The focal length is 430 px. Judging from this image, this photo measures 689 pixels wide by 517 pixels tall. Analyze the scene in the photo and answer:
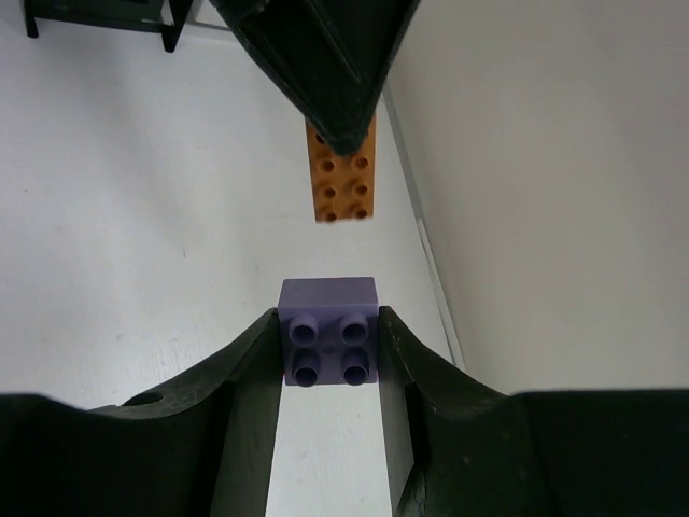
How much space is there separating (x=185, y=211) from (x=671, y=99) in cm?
39.6

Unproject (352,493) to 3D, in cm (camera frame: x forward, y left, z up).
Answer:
(39.3, -0.5, -21.6)

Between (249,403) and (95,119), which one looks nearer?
(249,403)

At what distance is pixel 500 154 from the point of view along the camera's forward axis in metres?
0.449

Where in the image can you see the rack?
[98,14]

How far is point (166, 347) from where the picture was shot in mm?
329

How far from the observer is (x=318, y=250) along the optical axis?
425mm

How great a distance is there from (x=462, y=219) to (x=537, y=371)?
188 millimetres

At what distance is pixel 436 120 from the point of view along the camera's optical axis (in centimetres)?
50.9

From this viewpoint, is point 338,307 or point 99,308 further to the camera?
point 99,308

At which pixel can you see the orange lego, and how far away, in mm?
(339, 178), 208 mm

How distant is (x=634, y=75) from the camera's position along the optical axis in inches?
13.36

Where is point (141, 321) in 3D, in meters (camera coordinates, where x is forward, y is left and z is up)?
(0.323, 0.157, -0.046)

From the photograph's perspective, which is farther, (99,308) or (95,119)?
(95,119)

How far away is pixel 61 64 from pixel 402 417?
385mm

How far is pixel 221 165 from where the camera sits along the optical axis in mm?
385

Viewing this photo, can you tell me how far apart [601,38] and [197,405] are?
1.404 ft

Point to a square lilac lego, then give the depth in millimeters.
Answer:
(328, 343), 135 millimeters

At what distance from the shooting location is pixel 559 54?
15.11 inches

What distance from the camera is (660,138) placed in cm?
33.3
